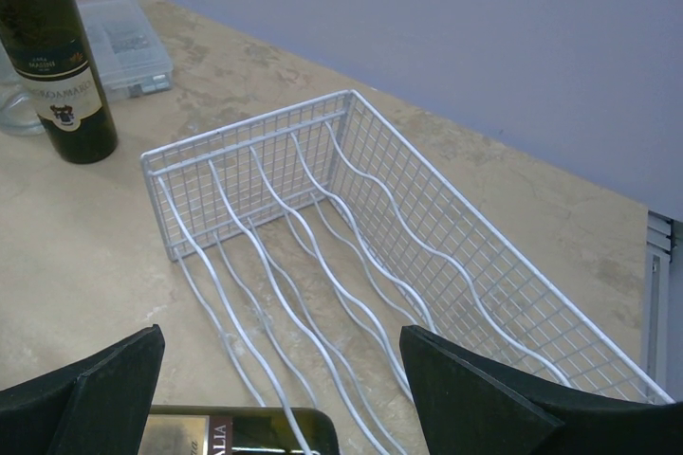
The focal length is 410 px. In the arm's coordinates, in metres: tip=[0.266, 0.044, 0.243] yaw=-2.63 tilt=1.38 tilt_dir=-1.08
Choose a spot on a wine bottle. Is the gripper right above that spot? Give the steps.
Wine bottle: pixel (39, 24)
Spot straight below the gripper: (259, 451)
Error right in the picture ≈ -0.210 m
Error up in the picture ≈ 0.308 m
Picture right, in the arm's axes = (cos(yaw), sin(yaw)) = (cos(-2.63), sin(-2.63)) = (-0.872, -0.490)
Picture up, in the arm's axes = (-sin(yaw), cos(yaw)) = (0.490, -0.872)
Move = error right · picture right + error up · picture up = -0.210 · (-0.872, -0.490) + 0.308 · (0.490, -0.872) = (0.334, -0.166) m
Target = tip + move = (0.266, 0.044) + (0.334, -0.166) = (0.600, -0.122) m
Distance to move = √(0.334² + (-0.166)²) = 0.373 m
Lined up (within 0.02 m)? 0.373 ≥ 0.02, so no
